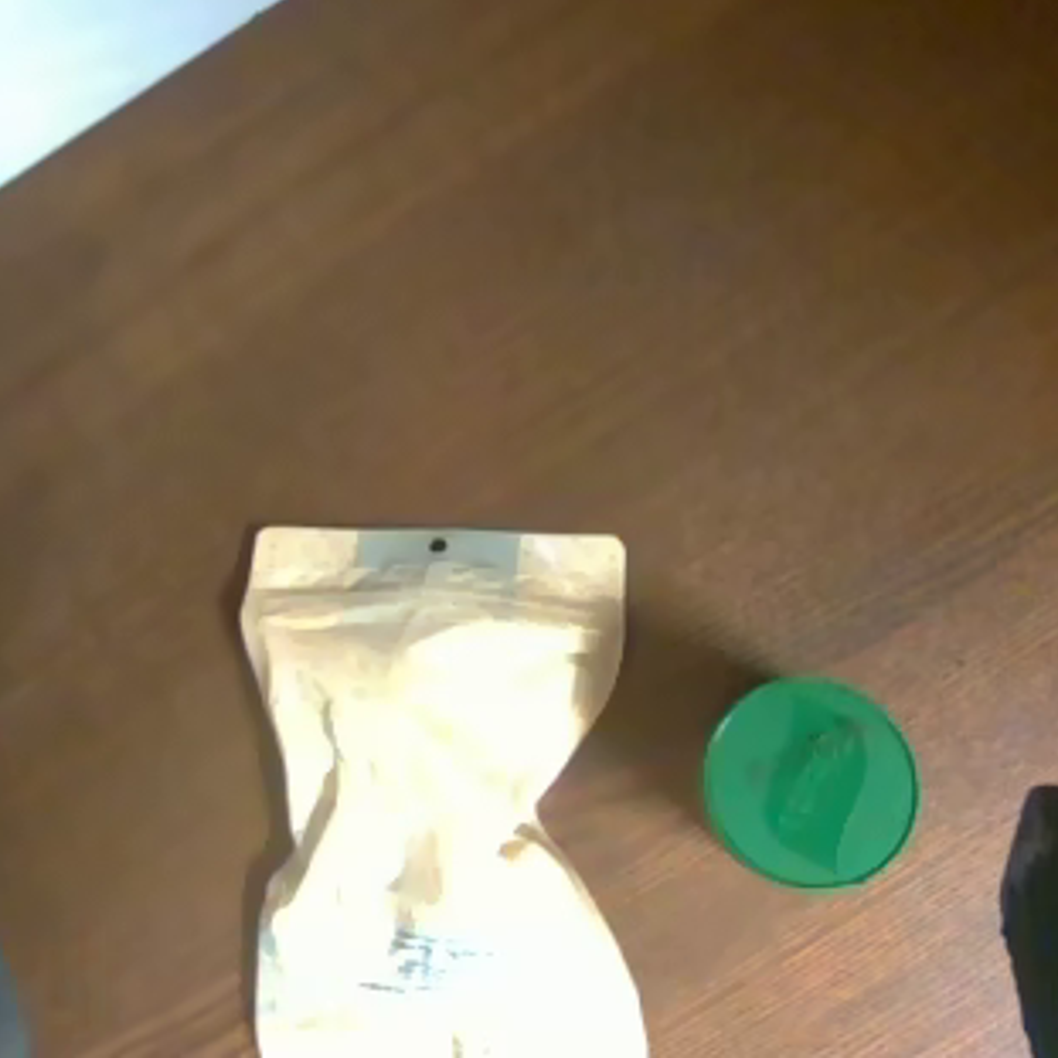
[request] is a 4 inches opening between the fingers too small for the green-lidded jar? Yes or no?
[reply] no
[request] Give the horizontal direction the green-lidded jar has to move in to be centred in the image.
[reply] left
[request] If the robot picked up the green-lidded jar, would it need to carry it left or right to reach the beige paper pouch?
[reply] left
